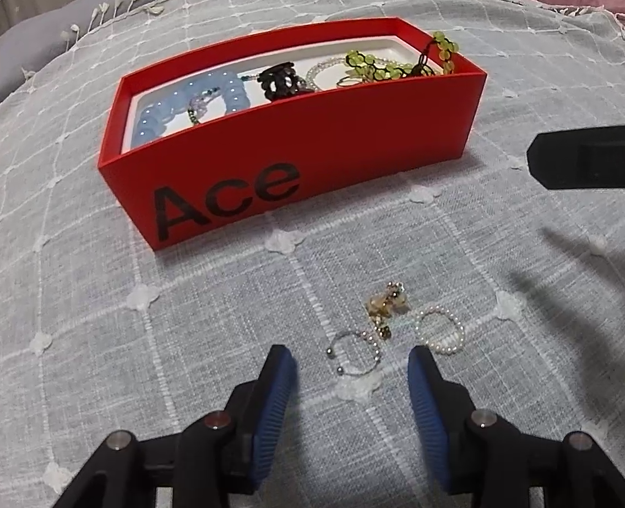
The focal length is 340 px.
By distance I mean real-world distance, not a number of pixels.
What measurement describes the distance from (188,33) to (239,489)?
1.551 feet

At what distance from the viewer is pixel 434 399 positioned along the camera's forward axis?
0.079 m

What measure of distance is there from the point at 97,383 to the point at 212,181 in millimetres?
102

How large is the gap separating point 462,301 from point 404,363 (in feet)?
0.121

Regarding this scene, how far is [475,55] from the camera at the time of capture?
0.263 metres

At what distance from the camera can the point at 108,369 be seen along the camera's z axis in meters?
0.123

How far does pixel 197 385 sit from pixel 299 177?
0.326 ft

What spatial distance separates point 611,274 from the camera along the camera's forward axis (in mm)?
124

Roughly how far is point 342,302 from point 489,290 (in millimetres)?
63

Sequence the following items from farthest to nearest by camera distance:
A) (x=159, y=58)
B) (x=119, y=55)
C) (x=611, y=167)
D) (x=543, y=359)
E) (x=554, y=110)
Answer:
(x=119, y=55)
(x=159, y=58)
(x=554, y=110)
(x=543, y=359)
(x=611, y=167)

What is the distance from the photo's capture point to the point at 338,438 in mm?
105

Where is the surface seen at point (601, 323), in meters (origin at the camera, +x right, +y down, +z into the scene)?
(0.131, 0.031, 0.112)

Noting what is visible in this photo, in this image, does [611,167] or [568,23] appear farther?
[568,23]

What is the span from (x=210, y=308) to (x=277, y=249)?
1.53 inches

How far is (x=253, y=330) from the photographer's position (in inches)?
5.11

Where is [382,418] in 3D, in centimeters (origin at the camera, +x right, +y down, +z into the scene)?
(2.4, 5.8, 10.8)

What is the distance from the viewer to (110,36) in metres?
0.418

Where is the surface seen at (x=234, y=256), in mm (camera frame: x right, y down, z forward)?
(-35, 1, 149)

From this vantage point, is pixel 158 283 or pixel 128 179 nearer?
pixel 128 179

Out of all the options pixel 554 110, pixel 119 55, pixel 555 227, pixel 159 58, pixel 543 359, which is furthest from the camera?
pixel 119 55

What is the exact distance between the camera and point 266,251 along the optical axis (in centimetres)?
14.9

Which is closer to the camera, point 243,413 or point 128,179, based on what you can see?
point 243,413

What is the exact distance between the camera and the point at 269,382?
0.309 ft
